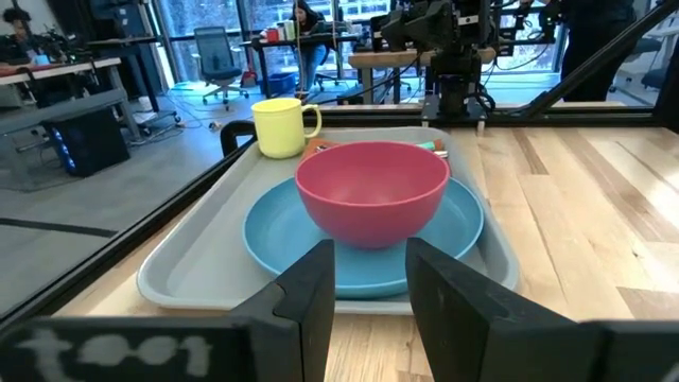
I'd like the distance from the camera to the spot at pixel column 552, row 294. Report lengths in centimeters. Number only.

28.9

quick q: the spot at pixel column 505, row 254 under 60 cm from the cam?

Yes

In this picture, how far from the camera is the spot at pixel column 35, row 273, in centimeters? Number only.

181.4

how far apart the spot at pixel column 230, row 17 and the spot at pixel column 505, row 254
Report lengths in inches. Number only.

198.7

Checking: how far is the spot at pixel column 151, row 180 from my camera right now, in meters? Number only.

2.805

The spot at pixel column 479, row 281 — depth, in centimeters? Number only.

7.5

